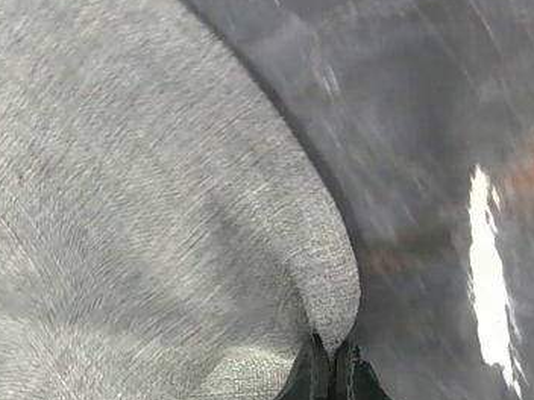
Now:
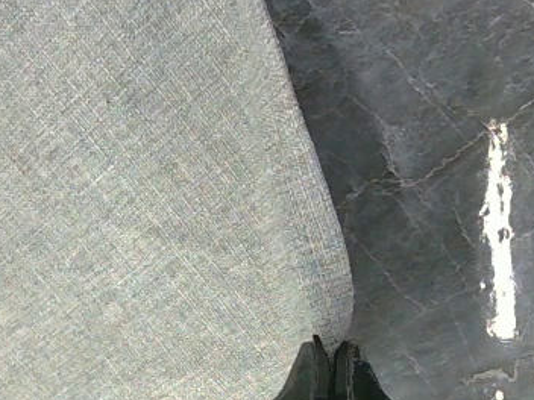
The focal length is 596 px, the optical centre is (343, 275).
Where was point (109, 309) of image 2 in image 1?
out of view
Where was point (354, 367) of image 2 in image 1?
on the gripper
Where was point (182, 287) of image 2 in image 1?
out of view
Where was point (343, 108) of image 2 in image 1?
out of view
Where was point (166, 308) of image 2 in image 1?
out of view
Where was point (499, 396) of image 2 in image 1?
out of view
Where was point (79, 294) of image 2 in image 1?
out of view
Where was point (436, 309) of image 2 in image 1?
out of view
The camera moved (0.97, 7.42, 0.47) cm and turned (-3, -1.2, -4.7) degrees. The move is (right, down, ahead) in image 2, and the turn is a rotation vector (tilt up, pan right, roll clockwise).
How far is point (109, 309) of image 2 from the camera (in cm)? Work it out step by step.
Same point in image 1: out of view, so can't triangulate
Estimated depth ≈ 19.0 cm
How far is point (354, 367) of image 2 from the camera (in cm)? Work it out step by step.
Same point in image 1: it moves with the camera, so can't triangulate
Estimated depth ≈ 12.3 cm
